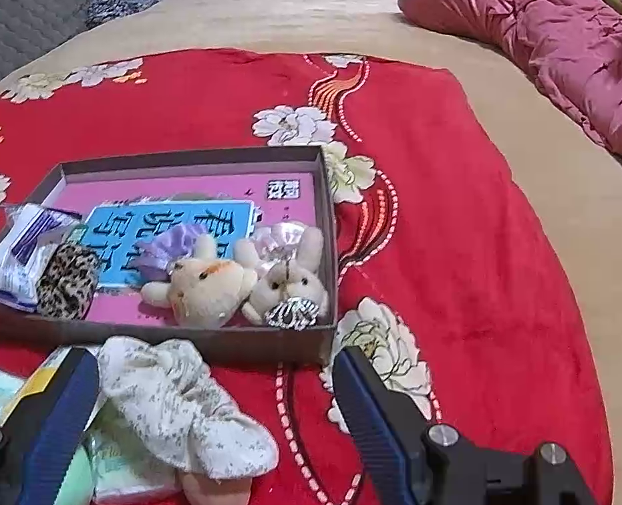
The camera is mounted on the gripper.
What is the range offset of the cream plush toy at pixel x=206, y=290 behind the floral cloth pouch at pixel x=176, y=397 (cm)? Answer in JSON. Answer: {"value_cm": 6.9}
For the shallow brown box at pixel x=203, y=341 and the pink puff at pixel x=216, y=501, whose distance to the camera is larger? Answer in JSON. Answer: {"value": "shallow brown box"}
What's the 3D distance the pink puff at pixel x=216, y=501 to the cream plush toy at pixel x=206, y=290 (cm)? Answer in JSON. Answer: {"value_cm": 13.1}
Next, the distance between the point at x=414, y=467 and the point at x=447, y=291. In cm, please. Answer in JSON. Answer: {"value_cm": 25.8}
